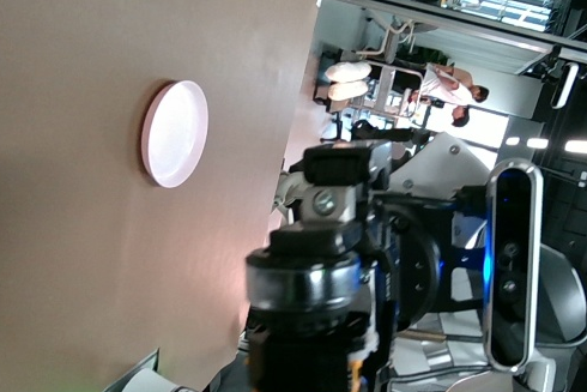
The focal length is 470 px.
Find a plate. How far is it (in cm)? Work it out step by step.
Position in the image: (175, 131)
Endpoints: (171, 187), (178, 81)
Span in the image = sqrt((178 - 171)^2 + (187 - 81)^2) = 106 px
Actual span ≈ 17.5 cm
Depth = focal length * actual span / span in the image = 470 * 17.5 / 106 = 77.6 cm
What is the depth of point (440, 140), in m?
0.298
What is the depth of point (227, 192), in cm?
105.0
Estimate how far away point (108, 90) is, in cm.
59.3
